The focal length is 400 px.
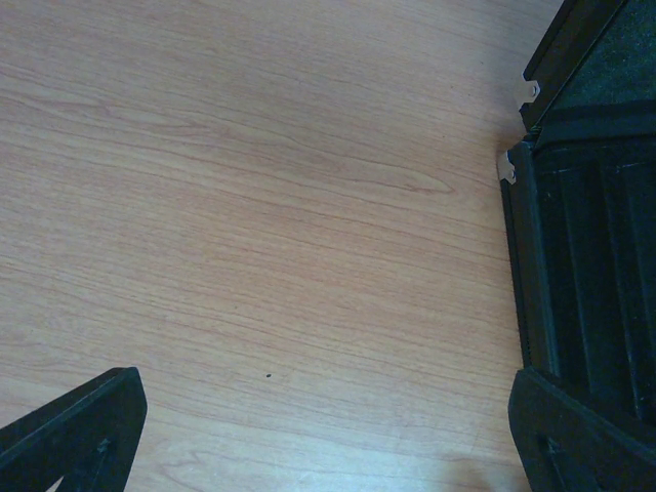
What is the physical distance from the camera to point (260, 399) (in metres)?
0.24

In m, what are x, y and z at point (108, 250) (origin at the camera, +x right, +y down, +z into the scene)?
(-0.131, 0.001, 0.242)

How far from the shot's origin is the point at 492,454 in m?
0.24

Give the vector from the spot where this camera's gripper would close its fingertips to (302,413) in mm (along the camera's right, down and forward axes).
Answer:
(-13, 64, 143)

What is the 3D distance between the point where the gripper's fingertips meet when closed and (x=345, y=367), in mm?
153

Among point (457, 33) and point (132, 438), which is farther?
point (457, 33)

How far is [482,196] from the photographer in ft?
0.85

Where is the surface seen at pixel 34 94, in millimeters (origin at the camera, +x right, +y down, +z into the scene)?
(-182, -96, 248)

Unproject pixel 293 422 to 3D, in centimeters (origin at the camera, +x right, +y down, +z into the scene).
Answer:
(-1.8, 10.4, 23.8)

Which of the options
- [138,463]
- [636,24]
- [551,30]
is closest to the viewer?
[636,24]

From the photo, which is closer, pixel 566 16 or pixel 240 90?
pixel 566 16

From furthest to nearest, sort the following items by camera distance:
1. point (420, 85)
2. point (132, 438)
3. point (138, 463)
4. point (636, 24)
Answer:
point (420, 85) > point (138, 463) > point (636, 24) > point (132, 438)

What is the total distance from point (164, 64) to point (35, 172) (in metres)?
0.10

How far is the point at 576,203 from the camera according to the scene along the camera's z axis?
0.25 m

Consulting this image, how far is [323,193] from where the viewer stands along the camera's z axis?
0.25m

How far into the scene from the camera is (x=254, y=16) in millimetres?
262

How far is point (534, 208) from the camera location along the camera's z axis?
0.745ft

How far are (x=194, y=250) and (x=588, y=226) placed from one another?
24.5cm

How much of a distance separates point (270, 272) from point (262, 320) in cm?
2.9

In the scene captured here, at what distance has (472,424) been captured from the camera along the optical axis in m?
0.24

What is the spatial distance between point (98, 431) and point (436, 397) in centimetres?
20.9

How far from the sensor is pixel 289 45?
0.26m

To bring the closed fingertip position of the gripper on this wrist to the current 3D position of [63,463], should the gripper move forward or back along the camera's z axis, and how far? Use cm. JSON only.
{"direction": "back", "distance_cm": 2.9}

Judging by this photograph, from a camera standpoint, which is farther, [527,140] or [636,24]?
[527,140]

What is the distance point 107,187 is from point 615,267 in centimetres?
31.8

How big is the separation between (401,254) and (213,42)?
183 mm

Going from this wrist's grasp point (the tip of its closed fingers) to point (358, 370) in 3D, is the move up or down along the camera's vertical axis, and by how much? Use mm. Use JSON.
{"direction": "down", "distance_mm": 40}
